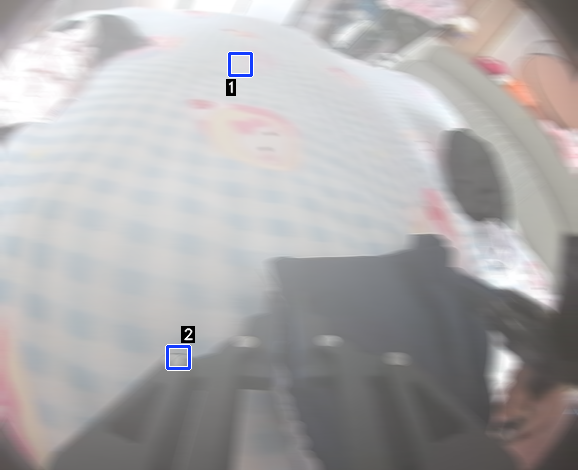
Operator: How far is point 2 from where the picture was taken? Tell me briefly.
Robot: It's about 6.4 cm away.
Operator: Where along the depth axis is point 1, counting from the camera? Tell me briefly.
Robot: Somewhere near 30.6 cm.
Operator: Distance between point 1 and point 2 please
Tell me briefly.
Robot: Approximately 43.6 cm.
